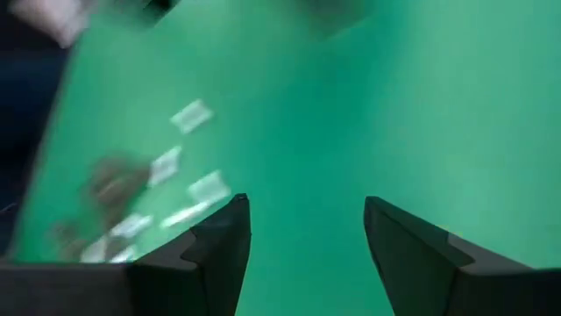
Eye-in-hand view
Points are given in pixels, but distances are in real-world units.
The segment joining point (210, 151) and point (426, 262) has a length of 0.21 m.
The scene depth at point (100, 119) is 0.32 m.
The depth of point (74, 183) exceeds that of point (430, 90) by 0.11 m.
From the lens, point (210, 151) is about 0.25 m away.
